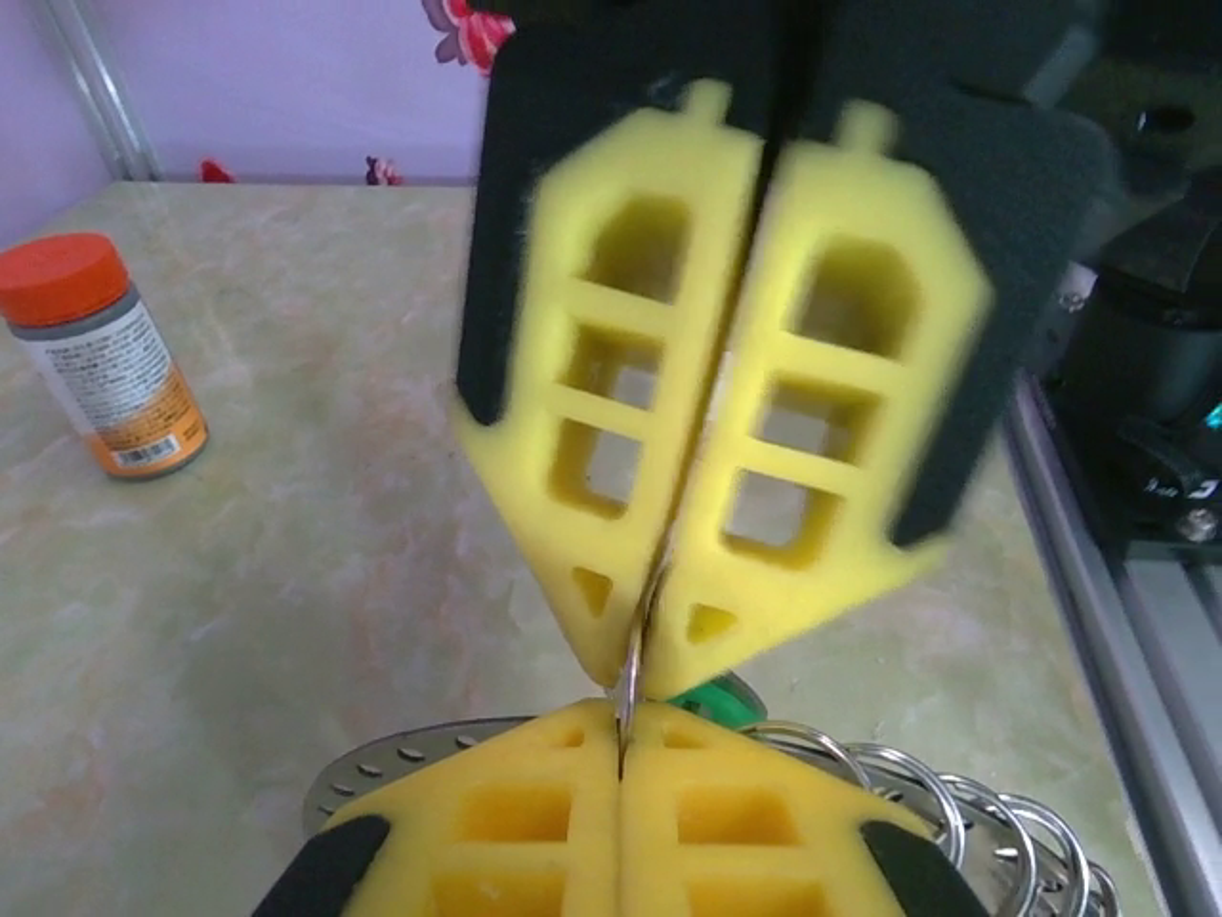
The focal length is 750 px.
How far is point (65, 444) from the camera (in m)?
0.398
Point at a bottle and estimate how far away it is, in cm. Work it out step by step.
Location: (69, 300)
Edges: (37, 241), (159, 475)
Apparent size = √((159 - 37)² + (475 - 241)²) = 264 px
Actual size ≈ 11.5 cm
Distance from the camera = focal length × actual size / apparent size = 750 × 11.5 / 264 = 32.7 cm
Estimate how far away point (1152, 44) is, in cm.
7.9
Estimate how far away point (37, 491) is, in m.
0.370
